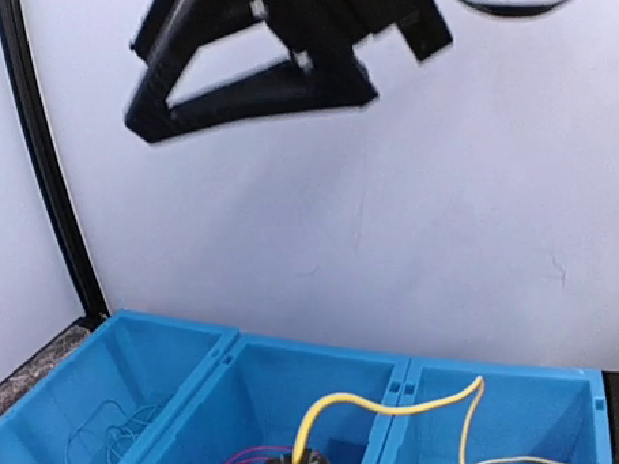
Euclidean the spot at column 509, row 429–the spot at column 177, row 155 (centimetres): 44.5
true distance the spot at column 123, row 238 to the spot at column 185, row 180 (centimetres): 17.0
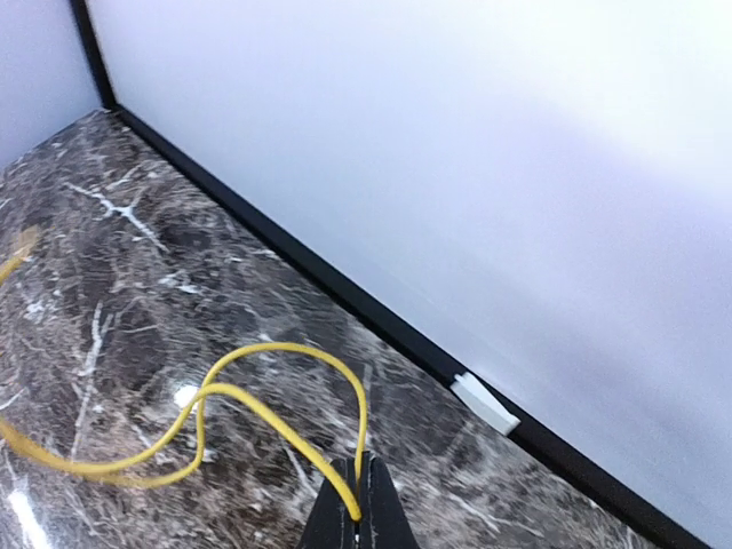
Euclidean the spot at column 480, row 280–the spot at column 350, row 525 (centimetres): 21.0
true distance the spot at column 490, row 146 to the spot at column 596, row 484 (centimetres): 28.6
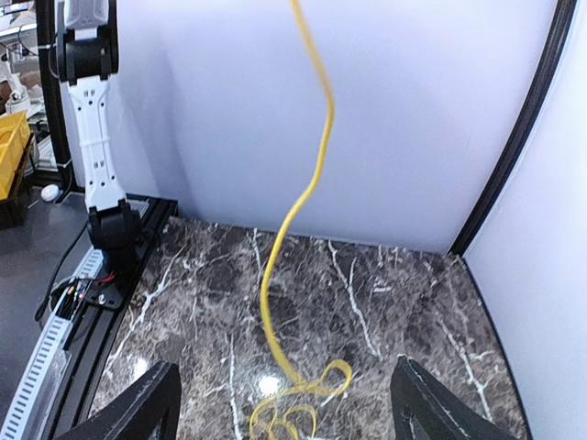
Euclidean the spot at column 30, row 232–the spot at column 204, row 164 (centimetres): 42.4
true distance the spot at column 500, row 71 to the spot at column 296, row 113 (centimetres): 42.8
